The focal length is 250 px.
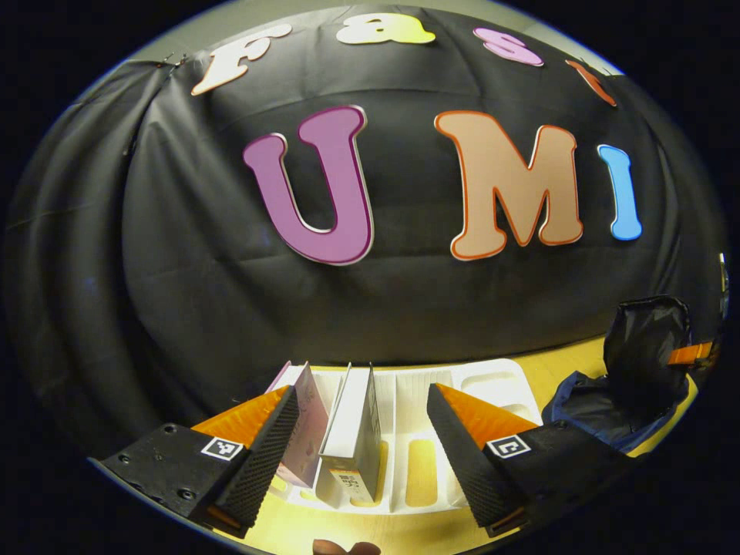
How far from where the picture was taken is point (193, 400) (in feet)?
1.448

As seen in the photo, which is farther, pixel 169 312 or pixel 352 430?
pixel 169 312

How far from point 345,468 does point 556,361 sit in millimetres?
605

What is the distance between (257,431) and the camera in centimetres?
7.9

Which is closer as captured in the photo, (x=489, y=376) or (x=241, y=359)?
(x=489, y=376)

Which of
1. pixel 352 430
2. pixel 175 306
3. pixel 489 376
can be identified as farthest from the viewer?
pixel 175 306

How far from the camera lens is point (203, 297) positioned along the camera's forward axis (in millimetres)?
445

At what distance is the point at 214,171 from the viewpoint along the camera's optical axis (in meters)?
0.407

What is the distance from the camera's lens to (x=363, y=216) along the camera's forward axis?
14.89 inches

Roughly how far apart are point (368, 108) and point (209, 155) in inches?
14.17

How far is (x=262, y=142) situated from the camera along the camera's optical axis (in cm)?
38.9

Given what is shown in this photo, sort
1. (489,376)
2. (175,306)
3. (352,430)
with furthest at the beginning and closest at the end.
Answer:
(175,306) → (489,376) → (352,430)

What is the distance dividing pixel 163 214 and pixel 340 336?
50.0 centimetres

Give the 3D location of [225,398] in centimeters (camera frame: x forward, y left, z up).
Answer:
(48.4, 37.2, -35.6)

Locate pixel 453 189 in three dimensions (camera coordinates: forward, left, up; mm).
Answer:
(388, -147, 175)

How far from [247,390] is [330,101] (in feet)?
2.539

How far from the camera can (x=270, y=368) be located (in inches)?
21.36

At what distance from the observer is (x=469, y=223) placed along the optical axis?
40.4cm

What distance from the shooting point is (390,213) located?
1.368ft

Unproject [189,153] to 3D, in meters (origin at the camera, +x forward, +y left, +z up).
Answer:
(0.388, 0.417, 0.333)

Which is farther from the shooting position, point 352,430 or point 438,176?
point 438,176

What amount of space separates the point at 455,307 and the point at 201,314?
54.6 centimetres

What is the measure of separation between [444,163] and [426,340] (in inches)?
15.81
